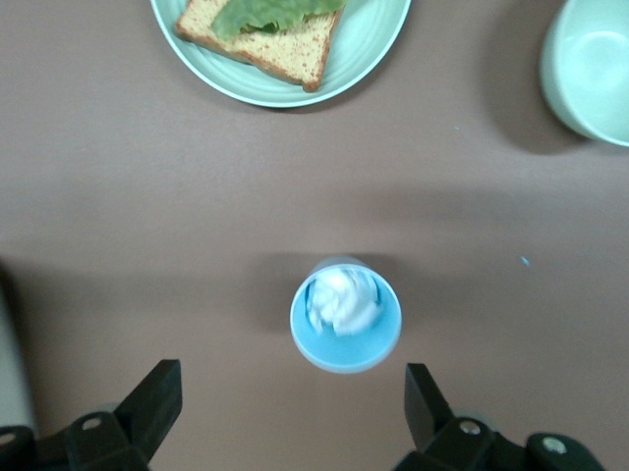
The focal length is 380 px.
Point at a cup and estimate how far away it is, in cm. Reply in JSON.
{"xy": [344, 351], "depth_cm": 28.6}
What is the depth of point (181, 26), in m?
0.282
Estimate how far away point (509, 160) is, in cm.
32.4
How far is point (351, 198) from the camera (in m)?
0.331
